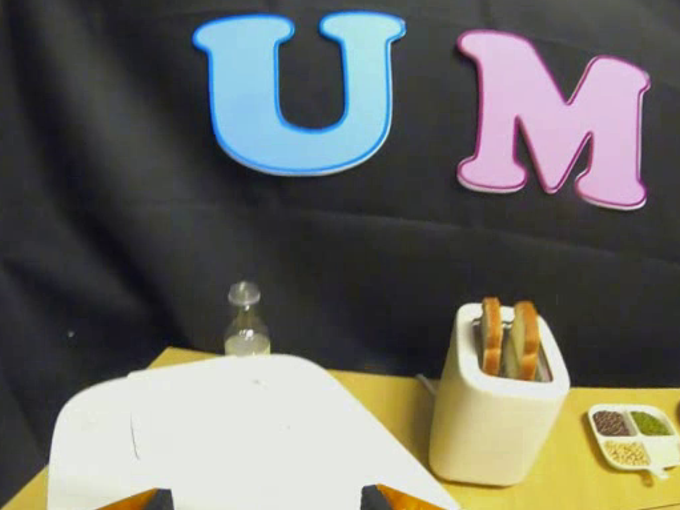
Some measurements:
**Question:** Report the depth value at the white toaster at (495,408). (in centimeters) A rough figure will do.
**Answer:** Roughly 36 cm

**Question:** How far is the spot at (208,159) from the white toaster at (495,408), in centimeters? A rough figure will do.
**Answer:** Roughly 56 cm

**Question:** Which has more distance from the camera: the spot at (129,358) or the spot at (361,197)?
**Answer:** The spot at (129,358)

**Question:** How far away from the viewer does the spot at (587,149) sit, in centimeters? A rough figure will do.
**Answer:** Roughly 60 cm

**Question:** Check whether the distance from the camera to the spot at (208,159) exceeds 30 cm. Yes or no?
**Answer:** Yes

